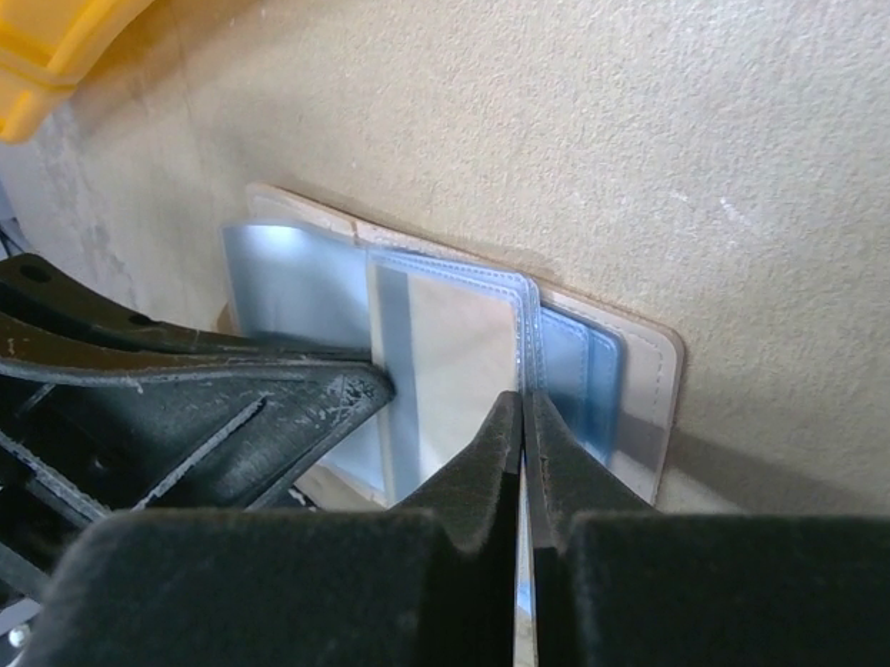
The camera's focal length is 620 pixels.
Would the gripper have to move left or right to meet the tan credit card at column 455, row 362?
left
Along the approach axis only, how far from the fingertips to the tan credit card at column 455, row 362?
about 0.8 in
